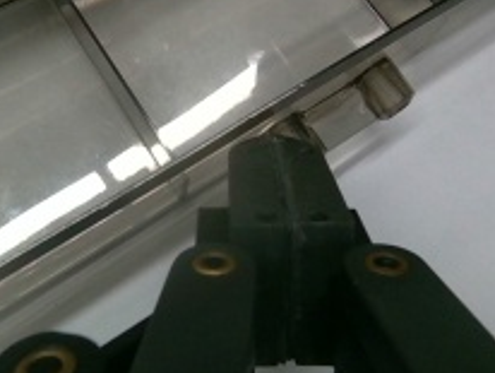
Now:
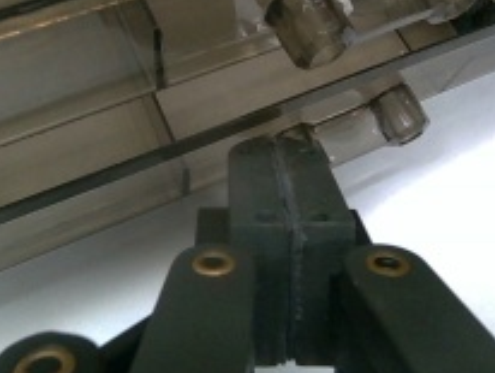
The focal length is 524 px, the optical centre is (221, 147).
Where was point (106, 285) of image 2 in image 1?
out of view
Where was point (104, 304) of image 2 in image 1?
out of view
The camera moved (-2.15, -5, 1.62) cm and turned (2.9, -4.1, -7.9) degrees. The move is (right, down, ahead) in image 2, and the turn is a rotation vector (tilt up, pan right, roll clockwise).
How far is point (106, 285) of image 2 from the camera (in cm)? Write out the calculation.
Same point in image 1: out of view, so can't triangulate
Depth ≈ 11.7 cm
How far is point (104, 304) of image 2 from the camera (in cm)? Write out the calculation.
Same point in image 1: out of view, so can't triangulate
Depth ≈ 11.5 cm
